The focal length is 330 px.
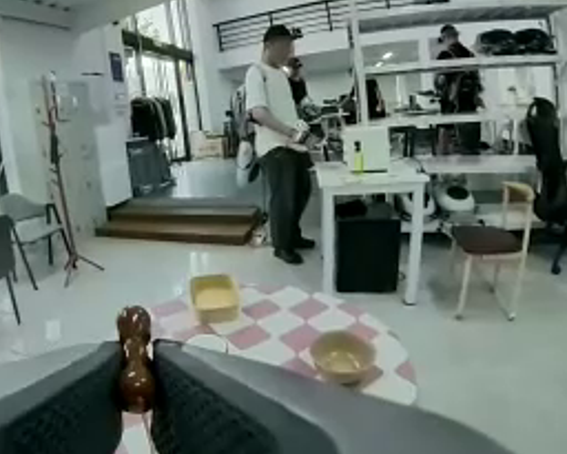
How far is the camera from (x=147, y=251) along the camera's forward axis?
9.896 ft

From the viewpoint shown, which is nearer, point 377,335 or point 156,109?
point 377,335

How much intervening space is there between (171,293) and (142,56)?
4.544m

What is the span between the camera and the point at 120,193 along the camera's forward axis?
3.791m

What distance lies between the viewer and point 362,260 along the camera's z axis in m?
2.196

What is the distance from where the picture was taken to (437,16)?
2634 mm

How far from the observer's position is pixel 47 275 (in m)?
2.384

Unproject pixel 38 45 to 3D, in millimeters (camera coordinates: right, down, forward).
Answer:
(-2625, -2064, 2654)

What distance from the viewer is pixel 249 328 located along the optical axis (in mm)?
758

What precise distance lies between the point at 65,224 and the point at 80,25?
2.717 meters

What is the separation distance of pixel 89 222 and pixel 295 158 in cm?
239.2

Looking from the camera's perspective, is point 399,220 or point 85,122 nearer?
point 399,220

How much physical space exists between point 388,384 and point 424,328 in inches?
57.33

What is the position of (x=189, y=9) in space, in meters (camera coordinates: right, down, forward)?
(-1.469, -4.013, 5.200)

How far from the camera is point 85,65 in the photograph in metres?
3.453

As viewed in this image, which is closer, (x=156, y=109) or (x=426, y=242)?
(x=426, y=242)

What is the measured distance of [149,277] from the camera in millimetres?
2527
